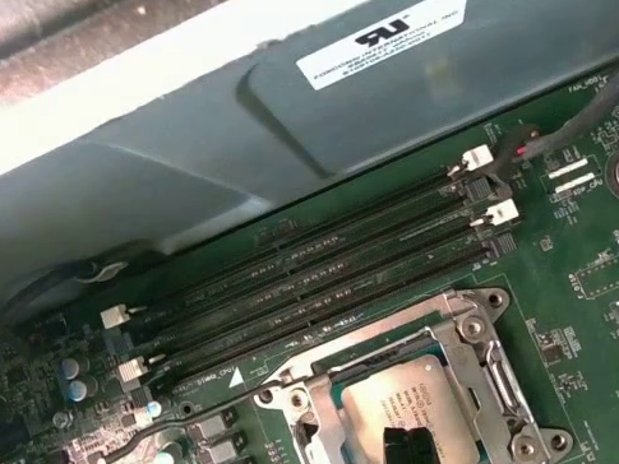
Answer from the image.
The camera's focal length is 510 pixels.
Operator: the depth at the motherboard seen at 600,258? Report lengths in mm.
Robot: Roughly 178 millimetres.
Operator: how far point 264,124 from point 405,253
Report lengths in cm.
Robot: Roughly 9.9 centimetres.
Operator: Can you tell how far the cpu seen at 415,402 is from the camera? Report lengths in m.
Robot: Roughly 0.180 metres.
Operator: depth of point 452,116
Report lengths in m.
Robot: Roughly 0.171 metres.
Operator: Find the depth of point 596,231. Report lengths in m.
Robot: Roughly 0.178 metres.
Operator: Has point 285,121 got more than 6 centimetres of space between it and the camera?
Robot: Yes.
